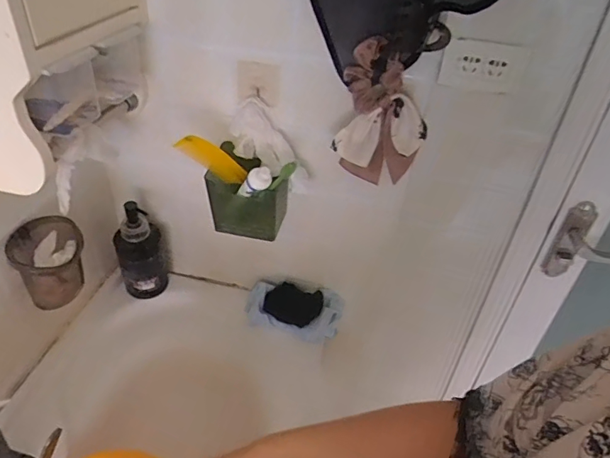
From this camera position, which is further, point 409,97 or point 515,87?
point 515,87

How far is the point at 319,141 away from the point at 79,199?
1.478 feet

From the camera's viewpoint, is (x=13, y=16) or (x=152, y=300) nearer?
(x=13, y=16)

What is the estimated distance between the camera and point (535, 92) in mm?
740

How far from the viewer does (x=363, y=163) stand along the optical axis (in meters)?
0.64

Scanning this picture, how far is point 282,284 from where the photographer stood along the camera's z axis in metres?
0.84

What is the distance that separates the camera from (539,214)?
793 mm

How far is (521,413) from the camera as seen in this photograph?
0.35 metres

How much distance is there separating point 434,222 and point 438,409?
484mm

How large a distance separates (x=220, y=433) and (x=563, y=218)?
26.85 inches

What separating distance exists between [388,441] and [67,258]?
469 mm

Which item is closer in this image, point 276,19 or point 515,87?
point 276,19

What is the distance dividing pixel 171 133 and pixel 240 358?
1.317ft

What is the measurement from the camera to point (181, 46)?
2.117 feet

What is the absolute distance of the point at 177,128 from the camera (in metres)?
0.73

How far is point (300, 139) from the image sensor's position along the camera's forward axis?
2.240ft

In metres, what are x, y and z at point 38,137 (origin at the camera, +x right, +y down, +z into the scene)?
(-0.286, -0.098, 0.498)

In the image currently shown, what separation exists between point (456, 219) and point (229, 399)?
0.52m

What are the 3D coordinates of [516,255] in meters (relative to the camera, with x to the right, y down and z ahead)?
(0.396, 0.050, 0.870)

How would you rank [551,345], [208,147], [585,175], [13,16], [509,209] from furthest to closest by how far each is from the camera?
[551,345] > [509,209] > [585,175] > [208,147] > [13,16]

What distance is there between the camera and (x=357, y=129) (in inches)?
23.58

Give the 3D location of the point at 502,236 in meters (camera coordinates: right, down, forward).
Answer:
(0.366, 0.015, 0.860)

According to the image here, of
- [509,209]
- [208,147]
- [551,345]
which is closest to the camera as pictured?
[208,147]
